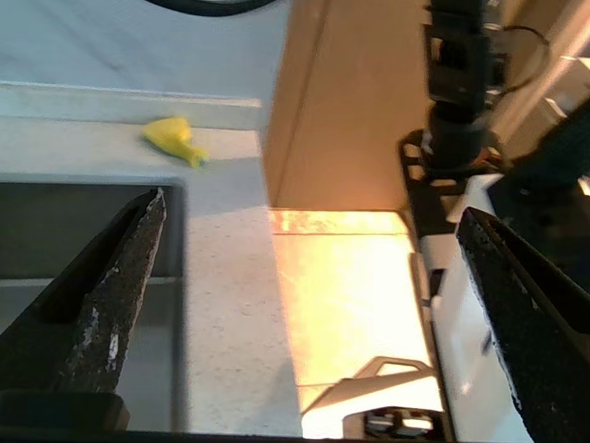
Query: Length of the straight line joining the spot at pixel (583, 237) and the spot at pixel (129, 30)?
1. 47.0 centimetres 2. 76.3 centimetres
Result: 1.
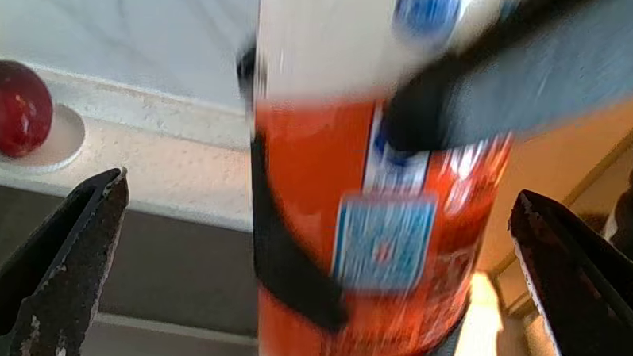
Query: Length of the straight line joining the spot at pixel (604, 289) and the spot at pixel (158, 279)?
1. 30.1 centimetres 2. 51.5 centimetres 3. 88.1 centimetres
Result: 2.
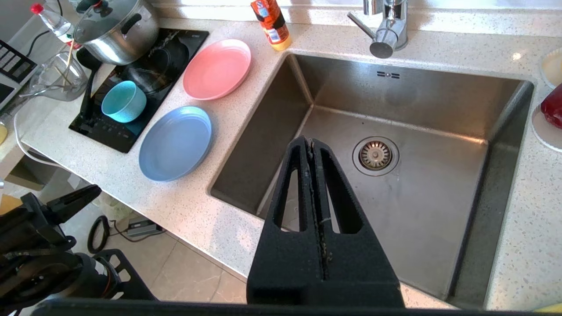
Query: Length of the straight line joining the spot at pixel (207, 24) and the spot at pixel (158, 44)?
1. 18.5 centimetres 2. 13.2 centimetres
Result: 1.
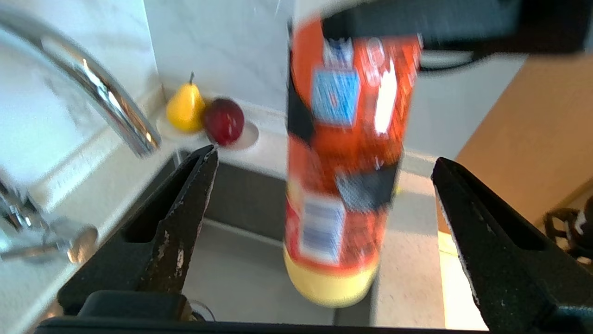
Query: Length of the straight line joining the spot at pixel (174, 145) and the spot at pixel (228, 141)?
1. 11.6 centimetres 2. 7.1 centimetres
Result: 1.
